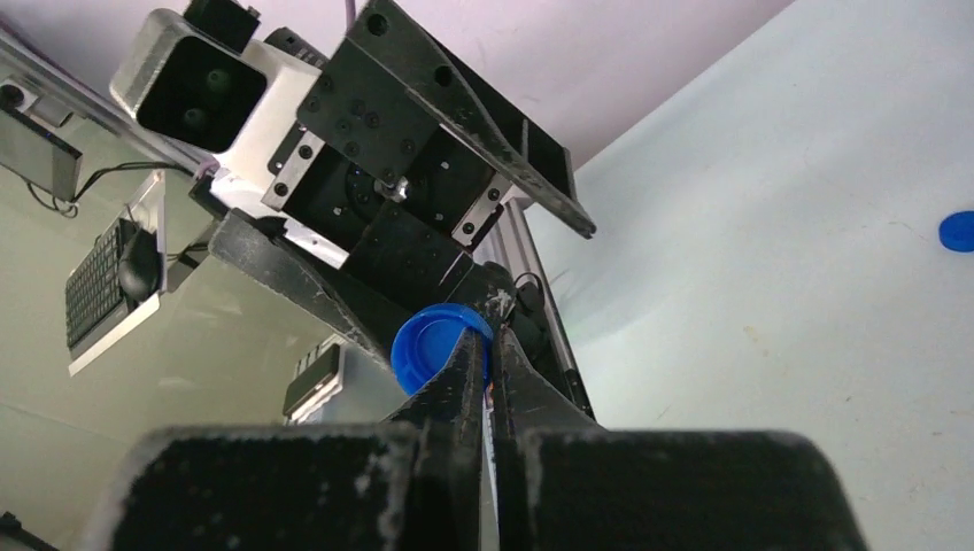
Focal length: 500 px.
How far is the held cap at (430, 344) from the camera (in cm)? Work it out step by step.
Physical span ≈ 3.0 cm
Endpoints: (392, 365), (482, 316)
Span in the image = √((482 − 392)² + (365 − 316)²) = 102 px
Distance from the camera = focal length × physical span / span in the image = 500 × 3.0 / 102 = 14.7 cm
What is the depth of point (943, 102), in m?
0.433
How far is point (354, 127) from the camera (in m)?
0.206
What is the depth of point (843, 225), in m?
0.429
